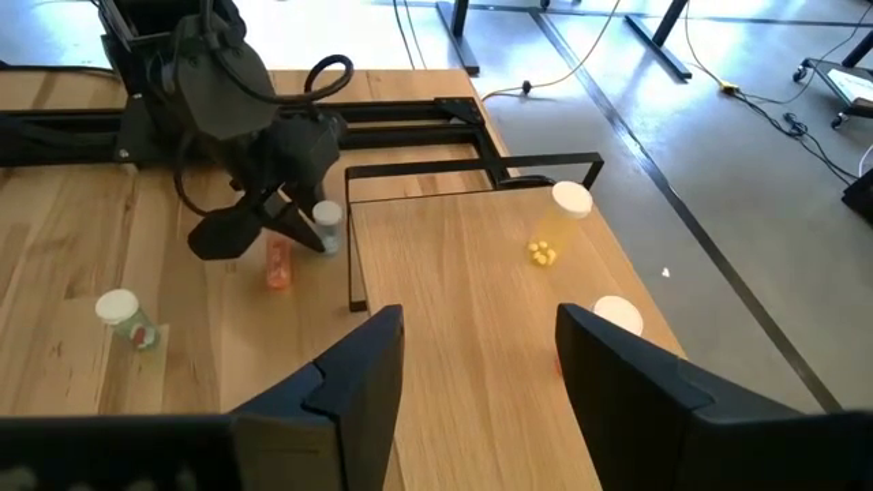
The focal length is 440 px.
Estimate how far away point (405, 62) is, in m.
2.294
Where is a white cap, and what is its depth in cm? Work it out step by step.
Location: (570, 195)
Edges: (558, 183), (589, 213)
Apparent span = sqrt((589 - 558)^2 + (213 - 183)^2) = 43 px
True span ≈ 2.7 cm
Depth = focal length * true span / apparent span = 440 * 2.7 / 43 = 27.6 cm
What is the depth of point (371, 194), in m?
0.528
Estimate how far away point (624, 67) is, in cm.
265.7
